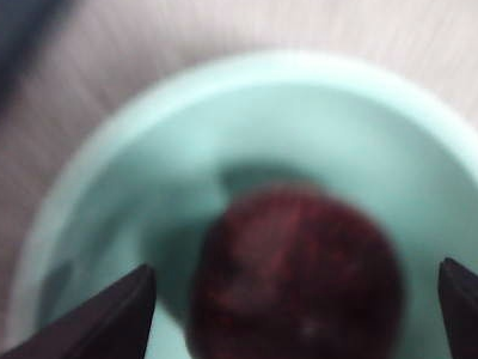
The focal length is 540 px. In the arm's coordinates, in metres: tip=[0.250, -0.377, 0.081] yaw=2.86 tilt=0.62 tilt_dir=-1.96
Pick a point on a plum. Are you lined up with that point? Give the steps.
Plum: pixel (296, 300)
Where the gripper would land if it went straight down: (303, 277)
Gap right in the image ≈ -0.002 m
Gap up in the image ≈ -0.005 m
Image right, in the arm's axes = (cos(yaw), sin(yaw)) = (cos(2.86), sin(2.86)) = (-0.961, 0.278)
Image up, in the arm's axes = (-sin(yaw), cos(yaw)) = (-0.278, -0.961)
Move = gap right × image right + gap up × image up = -0.002 × (-0.961, 0.278) + (-0.005) × (-0.278, -0.961) = (0.003, 0.004) m
Goal = tip + move = (0.250, -0.377) + (0.003, 0.004) = (0.253, -0.373) m
Length of the move = √(0.003² + 0.004²) = 0.005 m
Lined up (within 0.02 m)? 0.005 < 0.02, so yes
